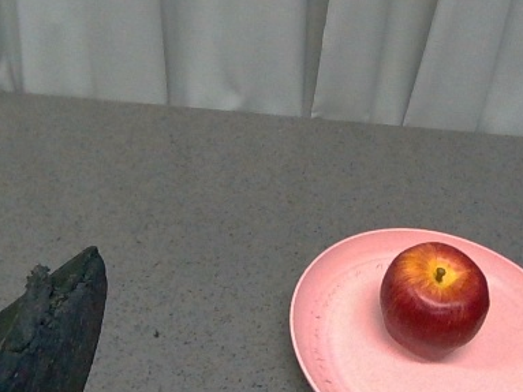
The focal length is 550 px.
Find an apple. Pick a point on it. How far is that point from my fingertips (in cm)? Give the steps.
Where the fingertips would meet: pixel (333, 267), depth ~ 10.2 cm
Apple: pixel (434, 302), depth ~ 38.8 cm
Forward = object depth - fingertip depth = 38.8 - 10.2 = 28.6 cm
Right of the fingertips ~ 10.2 cm
Down from the fingertips ~ 7.7 cm
Distance = sqrt(forward**2 + right**2 + down**2) = sqrt(28.6**2 + 10.2**2 + 7.7**2) = 31.3 cm
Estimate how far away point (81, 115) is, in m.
0.719
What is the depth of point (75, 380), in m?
0.087
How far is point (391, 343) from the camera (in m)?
0.430
